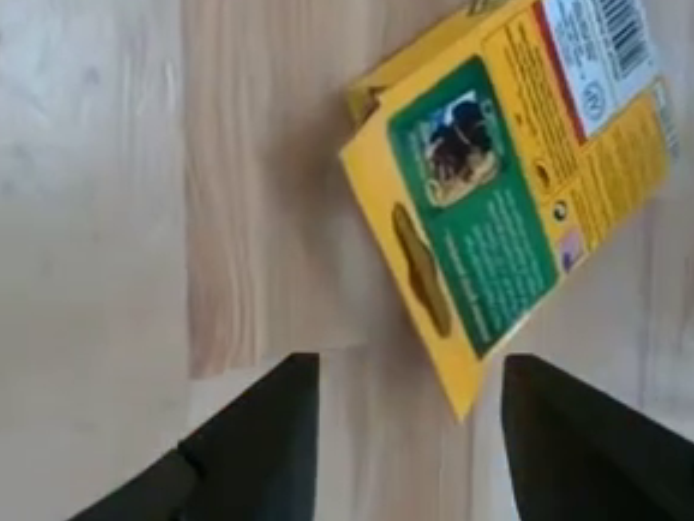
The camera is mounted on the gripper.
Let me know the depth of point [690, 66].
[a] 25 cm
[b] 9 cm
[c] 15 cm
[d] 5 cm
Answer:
[a]
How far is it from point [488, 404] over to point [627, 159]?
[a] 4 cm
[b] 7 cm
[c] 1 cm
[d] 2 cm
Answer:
[b]
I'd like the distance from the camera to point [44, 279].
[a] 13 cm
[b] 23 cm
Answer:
[a]
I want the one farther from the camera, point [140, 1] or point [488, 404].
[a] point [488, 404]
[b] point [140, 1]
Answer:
[a]
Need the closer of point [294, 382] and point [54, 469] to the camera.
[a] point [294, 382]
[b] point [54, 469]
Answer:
[a]
